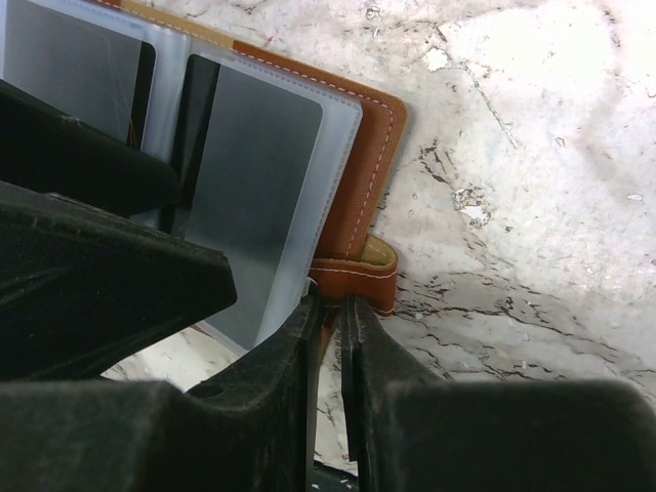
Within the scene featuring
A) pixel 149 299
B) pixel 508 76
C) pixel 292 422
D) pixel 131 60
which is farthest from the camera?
pixel 131 60

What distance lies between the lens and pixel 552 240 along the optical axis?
125mm

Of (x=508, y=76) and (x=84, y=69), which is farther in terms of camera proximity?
(x=84, y=69)

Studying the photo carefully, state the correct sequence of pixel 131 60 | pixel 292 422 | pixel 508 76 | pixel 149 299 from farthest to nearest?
pixel 131 60
pixel 508 76
pixel 149 299
pixel 292 422

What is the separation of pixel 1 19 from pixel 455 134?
0.153 m

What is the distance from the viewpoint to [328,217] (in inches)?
5.57

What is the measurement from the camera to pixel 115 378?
0.203 m

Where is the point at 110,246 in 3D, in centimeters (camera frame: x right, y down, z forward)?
(-4.2, 0.0, 8.7)

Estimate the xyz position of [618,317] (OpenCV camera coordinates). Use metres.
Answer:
(0.085, 0.021, 0.124)

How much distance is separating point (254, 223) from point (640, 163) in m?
0.112

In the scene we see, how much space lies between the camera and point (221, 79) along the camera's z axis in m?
0.138

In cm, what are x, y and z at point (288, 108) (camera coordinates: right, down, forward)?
(-1.1, -4.1, 13.2)

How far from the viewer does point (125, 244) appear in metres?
0.089

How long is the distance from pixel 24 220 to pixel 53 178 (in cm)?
6.7

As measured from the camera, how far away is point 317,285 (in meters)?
0.146

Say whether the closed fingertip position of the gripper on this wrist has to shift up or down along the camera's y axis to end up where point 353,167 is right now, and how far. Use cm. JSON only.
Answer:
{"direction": "up", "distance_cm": 4.3}

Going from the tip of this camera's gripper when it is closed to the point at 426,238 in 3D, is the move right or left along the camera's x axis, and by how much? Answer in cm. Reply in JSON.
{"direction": "right", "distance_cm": 2.9}

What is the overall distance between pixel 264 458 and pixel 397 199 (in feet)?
0.317

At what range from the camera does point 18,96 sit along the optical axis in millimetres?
122

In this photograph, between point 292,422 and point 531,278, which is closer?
point 292,422

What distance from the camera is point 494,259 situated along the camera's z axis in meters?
0.132

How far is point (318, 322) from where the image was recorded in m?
0.127

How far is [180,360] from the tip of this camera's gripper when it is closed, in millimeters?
77

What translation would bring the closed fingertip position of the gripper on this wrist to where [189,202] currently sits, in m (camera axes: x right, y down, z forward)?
(-0.049, -0.034, 0.004)

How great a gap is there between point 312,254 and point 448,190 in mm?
46

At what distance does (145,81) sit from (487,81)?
0.106 meters

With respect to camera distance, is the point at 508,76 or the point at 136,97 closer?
the point at 508,76
